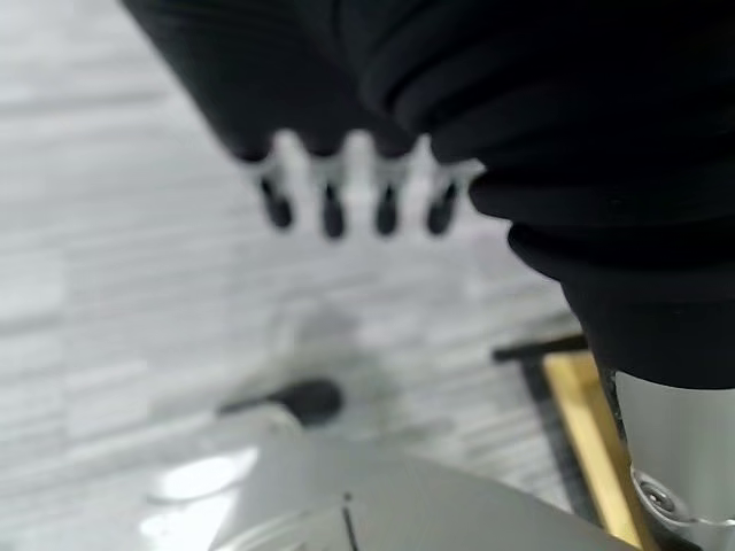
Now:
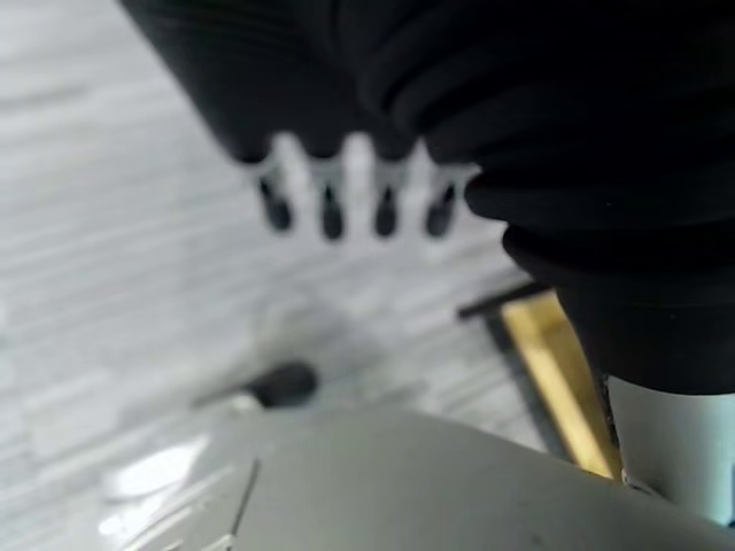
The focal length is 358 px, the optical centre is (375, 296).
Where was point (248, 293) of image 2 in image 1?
[288, 305]
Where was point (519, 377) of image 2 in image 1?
[553, 430]
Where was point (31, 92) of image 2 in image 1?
[121, 95]
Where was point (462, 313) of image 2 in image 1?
[498, 355]
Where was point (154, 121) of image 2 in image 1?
hidden
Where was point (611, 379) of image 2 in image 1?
moved
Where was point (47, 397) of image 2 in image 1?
[89, 379]
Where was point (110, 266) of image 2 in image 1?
[167, 263]
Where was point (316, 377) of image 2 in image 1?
[341, 398]
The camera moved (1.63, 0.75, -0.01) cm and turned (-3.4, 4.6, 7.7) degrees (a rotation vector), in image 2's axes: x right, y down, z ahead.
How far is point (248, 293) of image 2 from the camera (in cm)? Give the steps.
Match in image 1: (288, 305)
Lens distortion: small
Without the rotation = (288, 305) rotated by (3.4, -4.6, -7.7) degrees = (258, 298)
Shift in x = 258 - 248 = 10 px
Pixels from centre = 258 - 375 = -117 px
Depth = (focal length * move right - pixels from centre * move ahead) / shift = (358 * 1.63 - (-117) * (-0.01)) / 10 = (583.54 - 1.17) / 10 = 582.37 / 10 = 58.2 cm
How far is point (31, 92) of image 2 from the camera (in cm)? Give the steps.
Match in image 1: (121, 95)
Lens distortion: small
Without the rotation = (121, 95) rotated by (3.4, -4.6, -7.7) degrees = (35, 93)
Shift in x = 35 - 31 = 4 px, too small to triangulate
Depth ~ 58.8 cm
